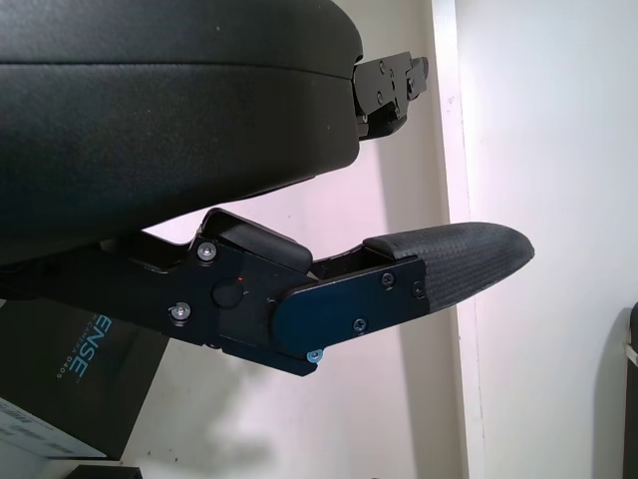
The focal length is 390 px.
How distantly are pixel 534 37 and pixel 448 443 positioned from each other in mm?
615

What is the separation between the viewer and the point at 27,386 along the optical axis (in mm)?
141

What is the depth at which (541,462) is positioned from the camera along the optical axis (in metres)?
0.623

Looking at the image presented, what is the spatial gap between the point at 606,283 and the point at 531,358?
0.157 meters

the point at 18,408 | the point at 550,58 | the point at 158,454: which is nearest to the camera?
the point at 18,408

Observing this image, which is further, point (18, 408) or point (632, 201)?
point (632, 201)

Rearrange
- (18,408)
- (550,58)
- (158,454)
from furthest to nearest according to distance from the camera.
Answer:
(550,58) > (158,454) > (18,408)

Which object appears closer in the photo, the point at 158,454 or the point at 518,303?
the point at 158,454

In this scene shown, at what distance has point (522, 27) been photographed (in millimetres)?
527

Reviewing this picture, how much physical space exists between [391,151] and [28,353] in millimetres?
515

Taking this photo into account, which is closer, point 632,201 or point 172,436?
point 172,436

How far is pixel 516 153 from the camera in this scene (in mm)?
552

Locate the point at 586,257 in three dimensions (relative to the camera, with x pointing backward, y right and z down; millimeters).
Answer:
(-574, 397, 30)

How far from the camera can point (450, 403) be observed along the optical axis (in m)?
0.610

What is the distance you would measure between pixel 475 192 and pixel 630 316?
0.312m

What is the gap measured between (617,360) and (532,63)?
46.5cm

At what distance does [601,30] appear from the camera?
52.7cm

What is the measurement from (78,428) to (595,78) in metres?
0.682

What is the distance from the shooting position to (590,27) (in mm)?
527

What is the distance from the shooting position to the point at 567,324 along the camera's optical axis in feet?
1.932

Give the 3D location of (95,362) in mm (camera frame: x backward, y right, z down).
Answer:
(-172, -99, 55)

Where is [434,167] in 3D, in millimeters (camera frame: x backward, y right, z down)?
(-582, 172, -105)

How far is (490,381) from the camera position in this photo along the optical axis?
1.972 ft
